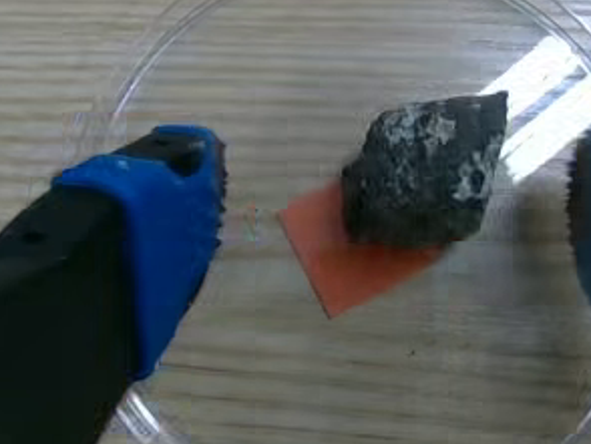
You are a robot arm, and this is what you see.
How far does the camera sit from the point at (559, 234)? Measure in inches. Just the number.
5.0
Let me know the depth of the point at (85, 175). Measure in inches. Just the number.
4.1
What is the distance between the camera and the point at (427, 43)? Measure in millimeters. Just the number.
131
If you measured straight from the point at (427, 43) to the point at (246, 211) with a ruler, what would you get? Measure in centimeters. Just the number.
4.1
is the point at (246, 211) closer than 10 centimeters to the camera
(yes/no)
no
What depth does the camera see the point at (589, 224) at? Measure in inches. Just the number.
4.9
